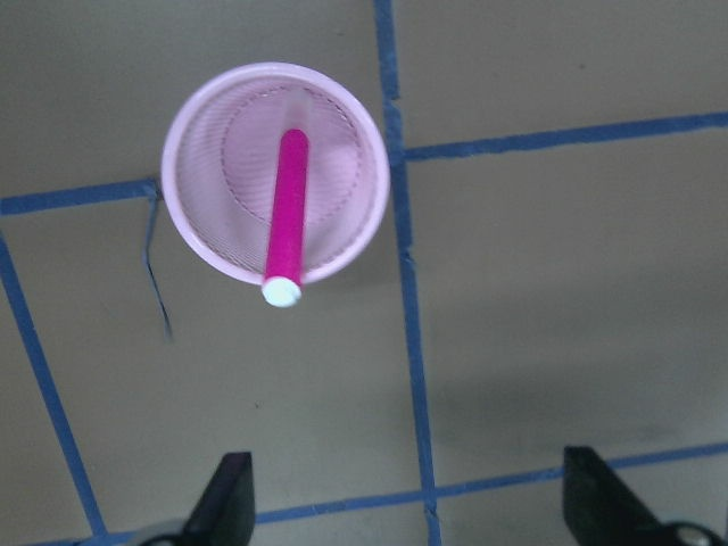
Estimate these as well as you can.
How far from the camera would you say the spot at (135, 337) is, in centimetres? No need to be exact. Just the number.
33
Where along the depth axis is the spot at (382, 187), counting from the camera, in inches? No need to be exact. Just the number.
9
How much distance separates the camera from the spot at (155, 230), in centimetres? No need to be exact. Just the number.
31
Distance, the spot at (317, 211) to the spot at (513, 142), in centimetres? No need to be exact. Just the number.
12
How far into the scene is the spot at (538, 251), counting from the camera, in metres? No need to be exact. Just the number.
0.33
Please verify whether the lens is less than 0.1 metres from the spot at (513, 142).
no
